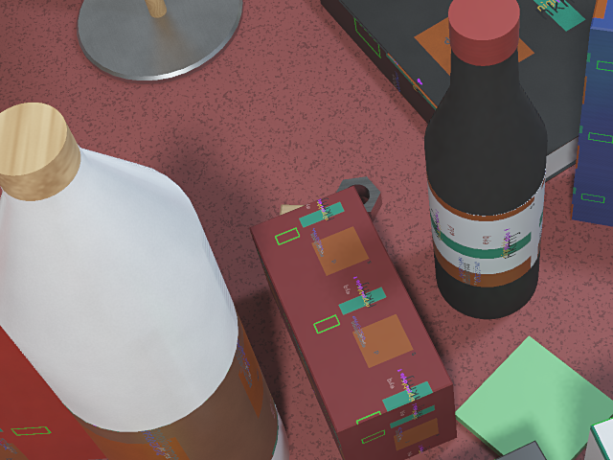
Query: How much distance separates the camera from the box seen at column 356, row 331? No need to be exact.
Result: About 24 inches.
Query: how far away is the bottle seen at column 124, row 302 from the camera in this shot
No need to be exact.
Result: About 17 inches.
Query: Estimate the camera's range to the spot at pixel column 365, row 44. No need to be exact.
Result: About 31 inches.
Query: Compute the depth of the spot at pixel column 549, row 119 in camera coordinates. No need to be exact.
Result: About 28 inches.
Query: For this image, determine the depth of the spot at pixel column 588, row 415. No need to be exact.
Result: About 25 inches.
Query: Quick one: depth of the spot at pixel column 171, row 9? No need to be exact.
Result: About 33 inches.
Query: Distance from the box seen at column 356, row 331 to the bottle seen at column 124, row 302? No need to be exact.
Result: About 8 inches.
